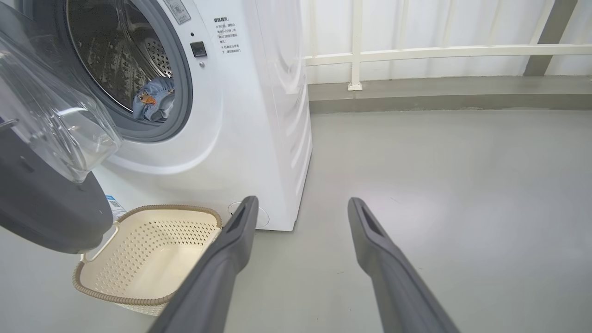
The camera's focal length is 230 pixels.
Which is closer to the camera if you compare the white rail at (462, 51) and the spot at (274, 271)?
The spot at (274, 271) is in front.
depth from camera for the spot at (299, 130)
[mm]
Around 634 millimeters.
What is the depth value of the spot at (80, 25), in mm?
Close to 444 millimeters.
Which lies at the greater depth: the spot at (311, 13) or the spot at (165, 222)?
The spot at (311, 13), by depth.
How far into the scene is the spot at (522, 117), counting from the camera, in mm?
882 millimeters or so.
